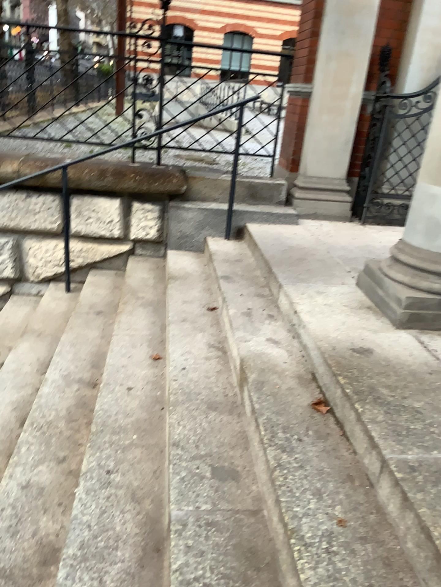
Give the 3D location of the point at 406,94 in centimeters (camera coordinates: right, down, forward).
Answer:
(160, -166, 417)

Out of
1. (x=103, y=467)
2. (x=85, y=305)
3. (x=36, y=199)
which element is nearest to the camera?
(x=103, y=467)

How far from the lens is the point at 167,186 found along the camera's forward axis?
4.03m

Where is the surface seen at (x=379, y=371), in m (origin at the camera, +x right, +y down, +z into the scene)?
(0.64, 0.34, 1.97)

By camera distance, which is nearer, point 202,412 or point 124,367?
point 202,412

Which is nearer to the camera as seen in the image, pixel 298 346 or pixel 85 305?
pixel 298 346

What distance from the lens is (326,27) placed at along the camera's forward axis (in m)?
3.98

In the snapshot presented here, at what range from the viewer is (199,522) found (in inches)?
60.7

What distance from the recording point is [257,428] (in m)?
1.84

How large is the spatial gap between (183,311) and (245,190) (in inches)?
68.1

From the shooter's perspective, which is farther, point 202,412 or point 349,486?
point 202,412

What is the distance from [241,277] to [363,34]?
237 cm

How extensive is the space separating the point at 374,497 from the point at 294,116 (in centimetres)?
364

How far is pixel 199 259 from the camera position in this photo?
392 cm

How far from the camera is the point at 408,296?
2.38 metres

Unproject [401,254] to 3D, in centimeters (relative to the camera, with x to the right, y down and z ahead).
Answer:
(93, -17, 248)

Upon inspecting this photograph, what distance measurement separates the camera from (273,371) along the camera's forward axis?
217 cm

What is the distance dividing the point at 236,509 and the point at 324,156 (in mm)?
3413

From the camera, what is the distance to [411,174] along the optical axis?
4391 mm

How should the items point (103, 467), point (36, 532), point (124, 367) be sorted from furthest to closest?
1. point (124, 367)
2. point (103, 467)
3. point (36, 532)

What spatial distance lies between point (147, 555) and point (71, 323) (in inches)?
84.0

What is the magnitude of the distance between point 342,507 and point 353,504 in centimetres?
4

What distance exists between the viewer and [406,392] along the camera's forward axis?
1.83 metres
